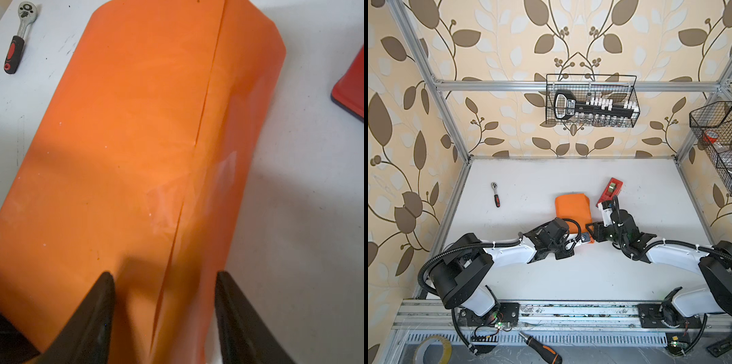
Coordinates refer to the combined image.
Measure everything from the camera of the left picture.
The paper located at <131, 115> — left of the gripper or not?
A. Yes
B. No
A.

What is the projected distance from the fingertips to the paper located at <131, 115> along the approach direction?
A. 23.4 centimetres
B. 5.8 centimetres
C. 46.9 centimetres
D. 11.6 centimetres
B.

